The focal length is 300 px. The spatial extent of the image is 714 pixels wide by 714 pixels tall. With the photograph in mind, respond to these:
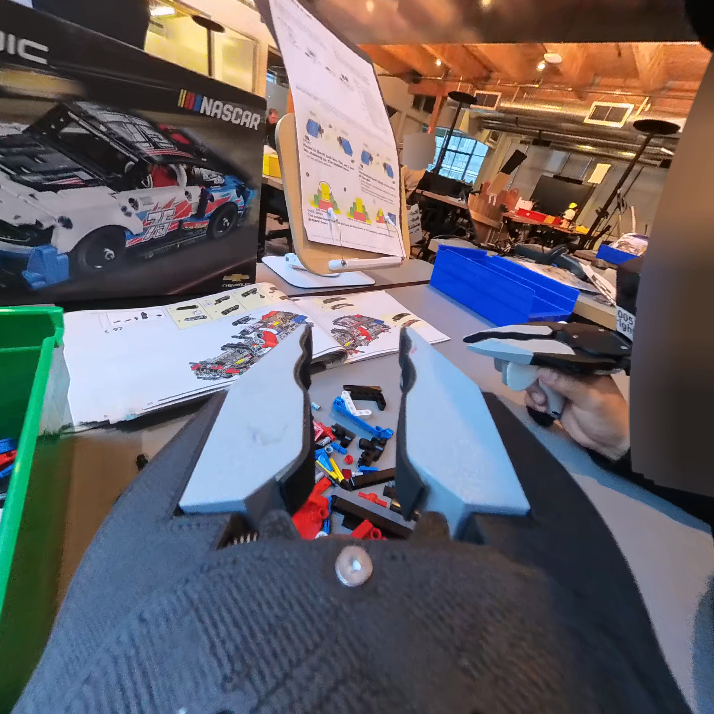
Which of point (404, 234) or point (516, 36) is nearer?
point (404, 234)

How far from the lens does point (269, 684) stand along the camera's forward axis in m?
0.039

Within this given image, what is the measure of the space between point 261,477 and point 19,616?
0.114 meters

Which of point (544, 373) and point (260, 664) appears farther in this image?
point (544, 373)

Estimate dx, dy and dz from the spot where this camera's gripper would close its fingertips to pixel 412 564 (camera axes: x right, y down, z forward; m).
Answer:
(0.010, 0.050, -0.102)

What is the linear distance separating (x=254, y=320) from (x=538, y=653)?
39.3cm

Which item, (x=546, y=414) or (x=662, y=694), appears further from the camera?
(x=546, y=414)

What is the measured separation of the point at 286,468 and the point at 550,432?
41.6 centimetres

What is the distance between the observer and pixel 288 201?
451 mm

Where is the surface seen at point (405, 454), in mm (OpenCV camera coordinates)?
(12, 24, 73)

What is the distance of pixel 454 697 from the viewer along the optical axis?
1.49 inches

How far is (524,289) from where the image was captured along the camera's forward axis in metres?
0.599

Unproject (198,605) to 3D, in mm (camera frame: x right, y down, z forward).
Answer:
(-24, 38, 45)

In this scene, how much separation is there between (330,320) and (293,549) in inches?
17.31

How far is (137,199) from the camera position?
357mm

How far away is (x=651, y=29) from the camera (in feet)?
9.858

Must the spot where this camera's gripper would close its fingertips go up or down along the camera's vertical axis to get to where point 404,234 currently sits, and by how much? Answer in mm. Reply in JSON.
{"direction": "up", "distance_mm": 264}

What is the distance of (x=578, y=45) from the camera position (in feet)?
14.494

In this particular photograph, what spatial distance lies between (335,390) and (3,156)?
0.383 metres

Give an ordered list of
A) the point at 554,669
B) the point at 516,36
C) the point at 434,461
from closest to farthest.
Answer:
the point at 554,669, the point at 434,461, the point at 516,36

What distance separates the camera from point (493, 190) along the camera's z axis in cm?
346.7

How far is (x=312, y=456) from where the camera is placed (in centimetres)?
7.8

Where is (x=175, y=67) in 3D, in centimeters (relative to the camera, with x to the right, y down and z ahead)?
(-19.2, -30.7, 31.7)

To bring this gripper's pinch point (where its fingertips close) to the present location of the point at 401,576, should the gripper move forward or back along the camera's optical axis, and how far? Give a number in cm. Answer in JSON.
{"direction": "back", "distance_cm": 10.4}

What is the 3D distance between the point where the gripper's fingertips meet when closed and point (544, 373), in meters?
0.265

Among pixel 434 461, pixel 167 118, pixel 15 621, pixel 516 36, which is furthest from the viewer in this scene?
pixel 516 36

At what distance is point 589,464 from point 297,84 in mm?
662
